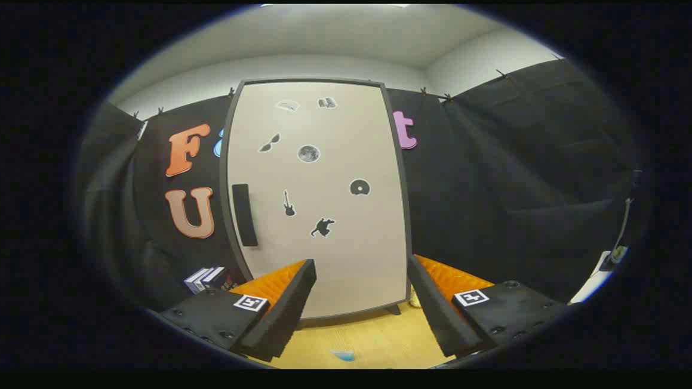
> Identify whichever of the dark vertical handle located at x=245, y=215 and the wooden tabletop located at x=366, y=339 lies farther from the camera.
wooden tabletop
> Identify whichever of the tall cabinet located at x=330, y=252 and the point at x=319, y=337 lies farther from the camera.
point at x=319, y=337
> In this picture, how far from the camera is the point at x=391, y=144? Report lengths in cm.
44.7
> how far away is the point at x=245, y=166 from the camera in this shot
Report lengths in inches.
13.6
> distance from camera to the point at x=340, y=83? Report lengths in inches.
16.8
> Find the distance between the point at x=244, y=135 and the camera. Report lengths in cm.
34.8
